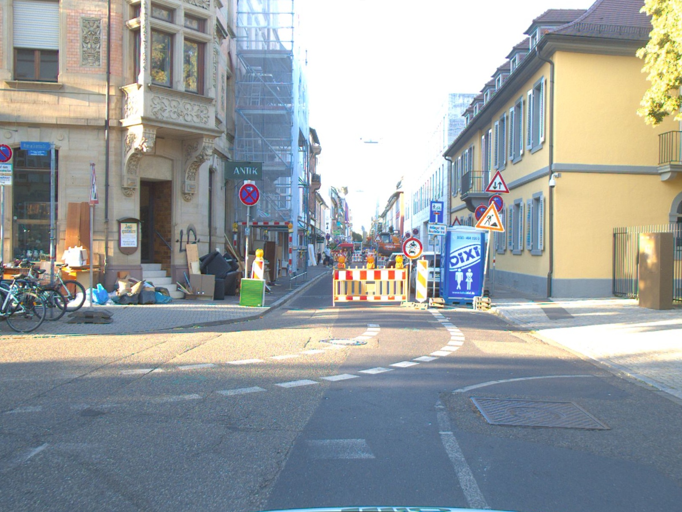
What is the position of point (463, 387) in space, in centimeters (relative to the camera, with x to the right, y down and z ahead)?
(140, 143, 782)

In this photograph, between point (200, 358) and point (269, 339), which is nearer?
point (200, 358)

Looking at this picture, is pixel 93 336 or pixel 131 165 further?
pixel 131 165

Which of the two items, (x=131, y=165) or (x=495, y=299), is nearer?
(x=131, y=165)

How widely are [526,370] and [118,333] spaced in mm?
7401

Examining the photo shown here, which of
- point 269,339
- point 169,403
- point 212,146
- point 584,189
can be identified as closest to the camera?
point 169,403

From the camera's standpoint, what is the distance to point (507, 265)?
2948 cm

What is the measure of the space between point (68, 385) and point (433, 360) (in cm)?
497

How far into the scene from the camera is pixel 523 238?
2617 cm

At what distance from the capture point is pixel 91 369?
28.7 ft

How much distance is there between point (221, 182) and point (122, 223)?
555 centimetres

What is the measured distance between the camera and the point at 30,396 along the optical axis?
719 centimetres

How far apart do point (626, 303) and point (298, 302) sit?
9964 millimetres

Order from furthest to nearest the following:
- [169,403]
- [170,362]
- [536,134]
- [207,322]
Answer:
[536,134] → [207,322] → [170,362] → [169,403]

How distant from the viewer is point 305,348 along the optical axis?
1088 cm

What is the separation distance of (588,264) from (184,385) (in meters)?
17.4

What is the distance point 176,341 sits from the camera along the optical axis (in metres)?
11.8

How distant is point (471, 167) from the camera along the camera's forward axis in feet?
130

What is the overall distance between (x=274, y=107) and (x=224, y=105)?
2.27 m

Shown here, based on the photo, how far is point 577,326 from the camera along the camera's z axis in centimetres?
1517

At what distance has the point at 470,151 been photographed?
3957 centimetres

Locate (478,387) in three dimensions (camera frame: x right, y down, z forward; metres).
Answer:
(1.57, 1.44, 7.84)

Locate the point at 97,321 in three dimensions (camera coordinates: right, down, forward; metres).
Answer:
(-4.73, 1.21, 13.50)
